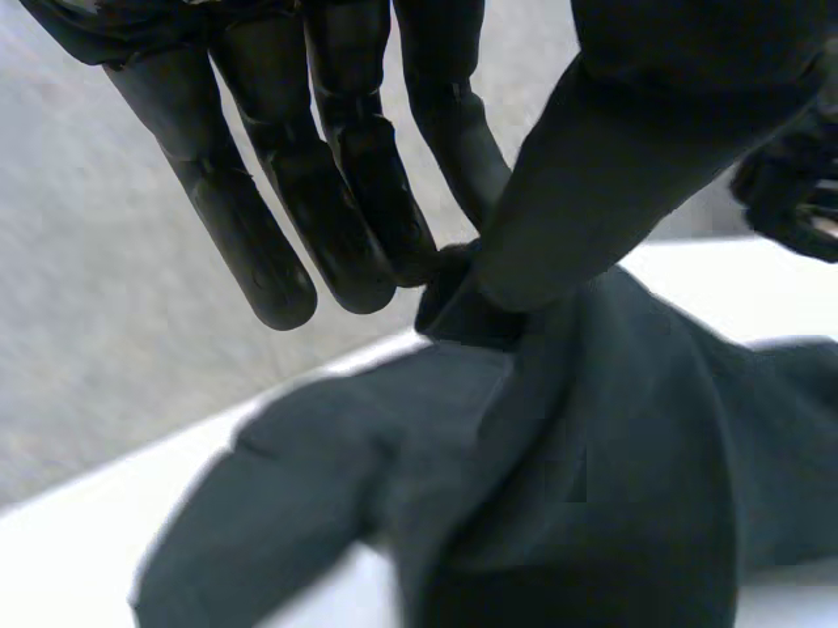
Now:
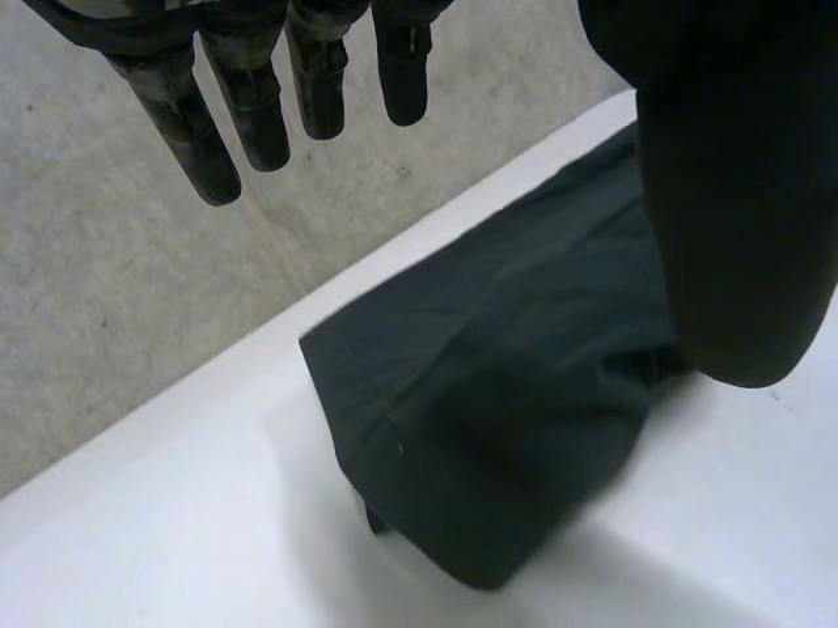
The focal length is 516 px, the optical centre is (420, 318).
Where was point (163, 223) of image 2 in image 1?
[172, 293]
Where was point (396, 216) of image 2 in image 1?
[386, 323]
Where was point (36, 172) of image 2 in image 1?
[68, 227]
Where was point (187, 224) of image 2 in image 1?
[195, 298]
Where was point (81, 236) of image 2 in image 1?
[92, 292]
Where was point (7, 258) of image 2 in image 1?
[14, 301]
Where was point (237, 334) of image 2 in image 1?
[215, 410]
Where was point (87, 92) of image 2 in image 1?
[136, 167]
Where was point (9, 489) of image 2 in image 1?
out of view
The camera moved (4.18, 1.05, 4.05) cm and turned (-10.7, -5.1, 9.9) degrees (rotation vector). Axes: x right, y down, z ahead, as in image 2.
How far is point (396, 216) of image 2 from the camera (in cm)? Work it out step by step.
Same point in image 1: (386, 323)
Lens distortion: small
Without the rotation = (386, 323) rotated by (10.7, 5.1, -9.9) degrees = (425, 228)
Parallax in x = 425 - 396 = 29 px
Pixels from centre = 425 - 420 = 5 px
Depth = (focal length * move right - pixels from centre * move ahead) / parallax = (516 * 4.18 - 5 * 4.05) / 29 = (2156.88 - 20.25) / 29 = 2136.63 / 29 = 73.7 cm
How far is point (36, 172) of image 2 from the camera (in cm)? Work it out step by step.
Same point in image 1: (68, 227)
Lens distortion: small
Without the rotation = (68, 227) rotated by (10.7, 5.1, -9.9) degrees = (101, 190)
Parallax in x = 101 - 36 = 65 px
Pixels from centre = 101 - 420 = -319 px
Depth = (focal length * move right - pixels from centre * move ahead) / parallax = (516 * 4.18 - (-319) * 4.05) / 65 = (2156.88 - (-1291.95)) / 65 = 3448.83 / 65 = 53.1 cm
